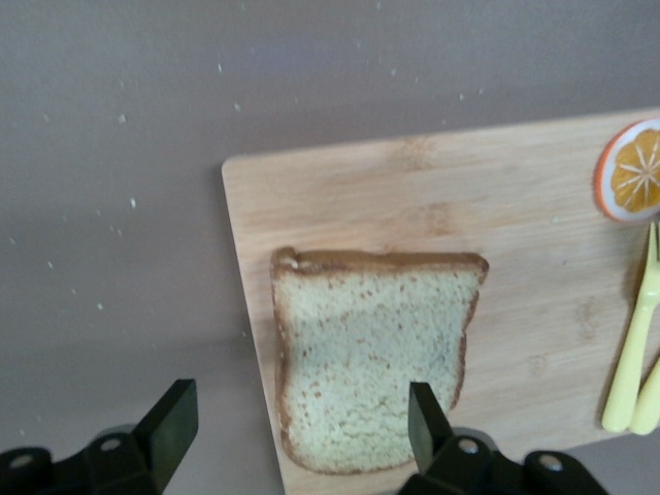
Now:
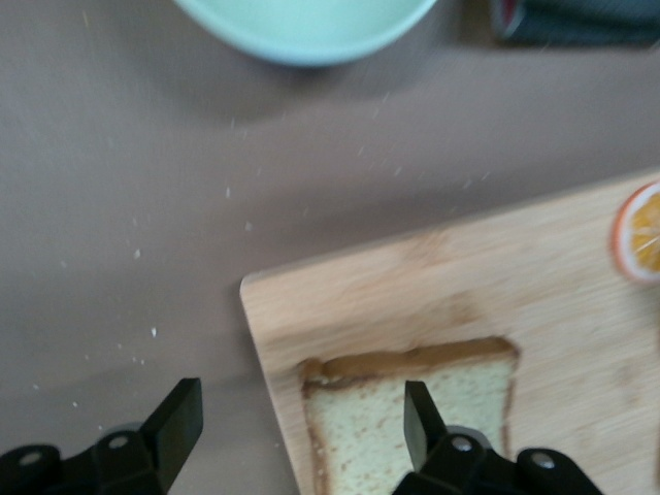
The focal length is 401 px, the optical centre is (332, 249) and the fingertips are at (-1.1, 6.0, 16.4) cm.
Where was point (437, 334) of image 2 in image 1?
[412, 242]
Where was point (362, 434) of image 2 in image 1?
[326, 324]
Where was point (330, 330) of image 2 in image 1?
[307, 221]
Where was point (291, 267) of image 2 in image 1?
[275, 153]
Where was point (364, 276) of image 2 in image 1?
[346, 171]
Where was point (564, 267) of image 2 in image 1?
[544, 194]
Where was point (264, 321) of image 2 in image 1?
[243, 202]
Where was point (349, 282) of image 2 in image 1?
[330, 174]
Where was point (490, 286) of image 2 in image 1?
[469, 201]
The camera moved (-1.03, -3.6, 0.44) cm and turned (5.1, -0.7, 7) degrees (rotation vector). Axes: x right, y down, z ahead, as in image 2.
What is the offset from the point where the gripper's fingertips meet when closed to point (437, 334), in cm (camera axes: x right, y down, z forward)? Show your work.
Match in image 1: (412, 242)
Lens distortion: small
Without the rotation = (412, 242) rotated by (-5.1, 0.7, -7) degrees = (418, 268)
Disparity in y = 268 - 334 = -66 px
Pixels from centre = 268 - 249 = 19 px
Depth = (focal length * move down - pixels from centre * move ahead) / disparity = (401 * (-3.6) - 19 * 0.44) / (-66) = (-1443.6 - 8.36) / (-66) = -1451.96 / (-66) = 22.0 cm
Right of the camera = (x - centre x) * depth / focal length = (437 - 332) * 22.0 / 401 = 5.8 cm
Down from the camera = (y - centre y) * depth / focal length = (334 - 249) * 22.0 / 401 = 4.7 cm
From the fingertips = (right, down, depth) - fingertips = (5.8, 4.7, 22.0) - (-1.1, 6.0, 16.4) = (6.9, -1.3, 5.6) cm
Between the fingers? no
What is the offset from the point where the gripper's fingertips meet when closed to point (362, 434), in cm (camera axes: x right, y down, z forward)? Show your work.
Match in image 1: (326, 324)
Lens distortion: small
Without the rotation = (326, 324) rotated by (-5.1, 0.7, -7) degrees = (342, 361)
Disparity in y = 361 - 434 = -73 px
Pixels from centre = 361 - 249 = 112 px
Depth = (focal length * move down - pixels from centre * move ahead) / disparity = (401 * (-3.6) - 112 * 0.44) / (-73) = (-1443.6 - 49.28) / (-73) = -1492.88 / (-73) = 20.5 cm
Right of the camera = (x - centre x) * depth / focal length = (362 - 332) * 20.5 / 401 = 1.5 cm
Down from the camera = (y - centre y) * depth / focal length = (434 - 249) * 20.5 / 401 = 9.5 cm
From the fingertips = (right, down, depth) - fingertips = (1.5, 9.5, 20.5) - (-1.1, 6.0, 16.4) = (2.6, 3.5, 4.1) cm
Between the fingers? no
